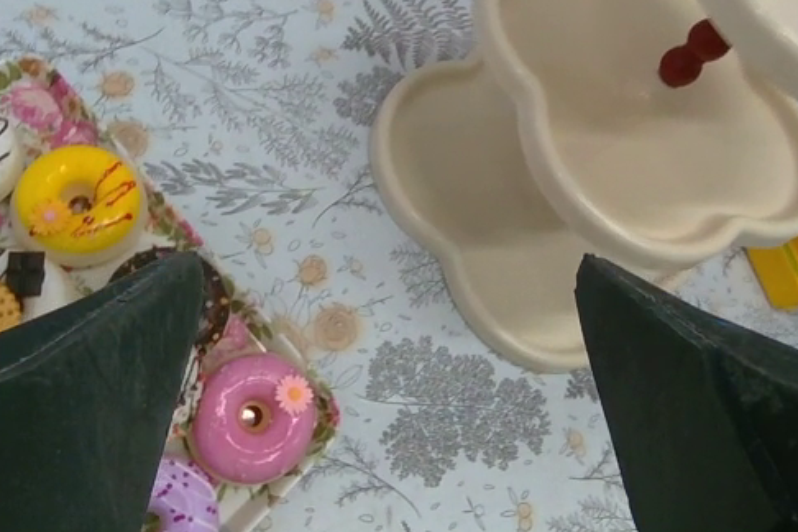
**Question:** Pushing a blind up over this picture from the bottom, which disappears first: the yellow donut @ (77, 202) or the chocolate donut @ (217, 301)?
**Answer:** The chocolate donut.

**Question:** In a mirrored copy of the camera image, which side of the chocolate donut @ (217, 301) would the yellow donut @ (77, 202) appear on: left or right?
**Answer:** Right.

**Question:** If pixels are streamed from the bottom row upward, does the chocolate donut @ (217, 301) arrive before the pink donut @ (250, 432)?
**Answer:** No.

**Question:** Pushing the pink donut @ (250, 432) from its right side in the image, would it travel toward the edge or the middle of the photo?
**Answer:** The edge.

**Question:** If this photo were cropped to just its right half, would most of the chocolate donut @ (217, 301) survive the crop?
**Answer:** No.

